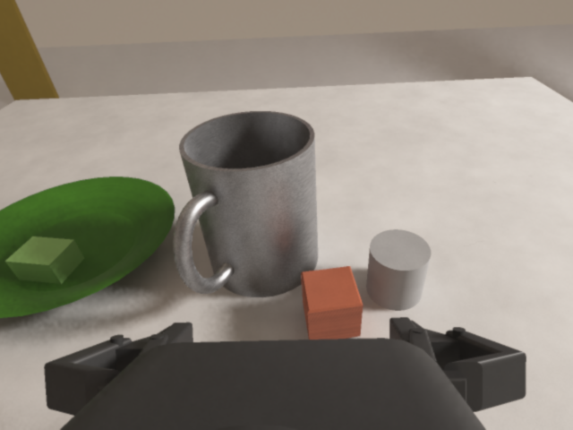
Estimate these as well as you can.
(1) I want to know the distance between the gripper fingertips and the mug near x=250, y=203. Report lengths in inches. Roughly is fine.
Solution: About 3 inches.
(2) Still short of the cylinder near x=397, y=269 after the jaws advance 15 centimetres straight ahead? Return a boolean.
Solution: False
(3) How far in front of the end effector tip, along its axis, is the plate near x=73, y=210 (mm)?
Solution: About 194 millimetres.
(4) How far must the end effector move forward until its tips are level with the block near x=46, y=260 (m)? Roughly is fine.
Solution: About 0.11 metres.
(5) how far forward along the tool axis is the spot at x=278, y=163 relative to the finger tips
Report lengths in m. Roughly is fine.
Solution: About 0.05 metres.
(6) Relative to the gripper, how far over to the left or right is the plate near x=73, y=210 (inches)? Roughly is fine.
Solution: 9 inches to the left.
